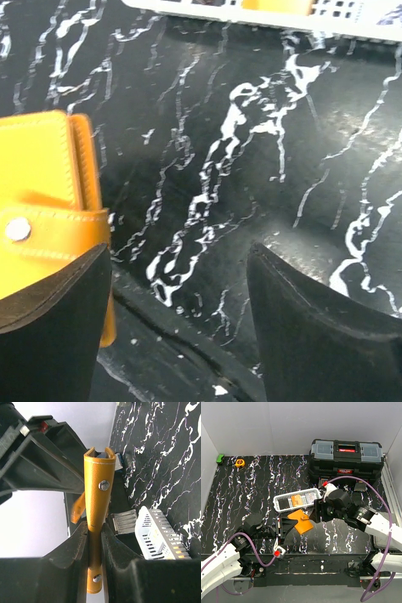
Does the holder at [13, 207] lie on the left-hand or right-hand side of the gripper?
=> left
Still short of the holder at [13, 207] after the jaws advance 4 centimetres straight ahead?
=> no
